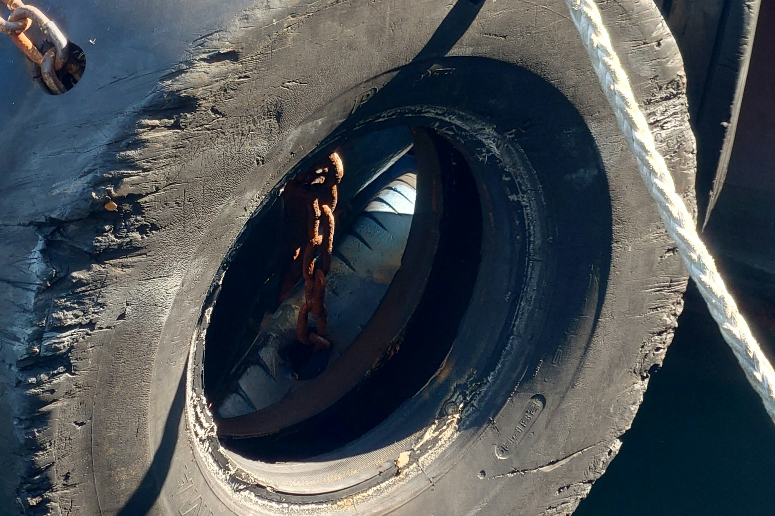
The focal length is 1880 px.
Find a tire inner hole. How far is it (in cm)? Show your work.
Location: (364, 302)
Endpoints: (235, 449), (459, 155)
Span in pixels = sqrt((459 - 235)**2 + (449 - 155)**2) = 370 px
Real span ~ 46.9 cm
Depth = focal length * real span / span in pixels = 1880 * 46.9 / 370 = 238.3 cm
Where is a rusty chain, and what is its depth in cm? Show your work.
Location: (314, 244)
Endpoints: (309, 344), (317, 163)
Span in pixels = sqrt((317 - 309)**2 + (344 - 163)**2) = 181 px
Real span ~ 22.2 cm
Depth = focal length * real span / span in pixels = 1880 * 22.2 / 181 = 230.6 cm
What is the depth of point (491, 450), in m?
2.23
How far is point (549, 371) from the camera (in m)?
2.22
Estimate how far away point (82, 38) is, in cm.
178.6
